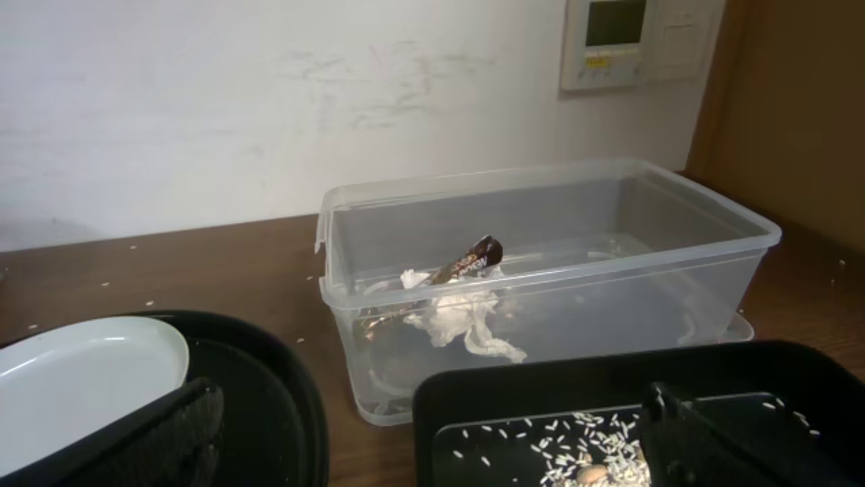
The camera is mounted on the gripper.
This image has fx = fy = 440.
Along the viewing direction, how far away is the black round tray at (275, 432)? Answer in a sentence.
I'd estimate 29.5 centimetres.
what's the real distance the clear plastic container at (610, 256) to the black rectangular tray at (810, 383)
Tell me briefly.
About 21.1 centimetres apart.
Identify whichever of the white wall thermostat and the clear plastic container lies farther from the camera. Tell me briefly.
Probably the white wall thermostat.
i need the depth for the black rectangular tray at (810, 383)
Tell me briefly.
Somewhere near 29.4 centimetres.
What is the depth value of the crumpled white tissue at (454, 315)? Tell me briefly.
Looks like 28.0 centimetres.
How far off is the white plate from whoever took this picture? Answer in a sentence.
The camera is 32.2 centimetres from the white plate.
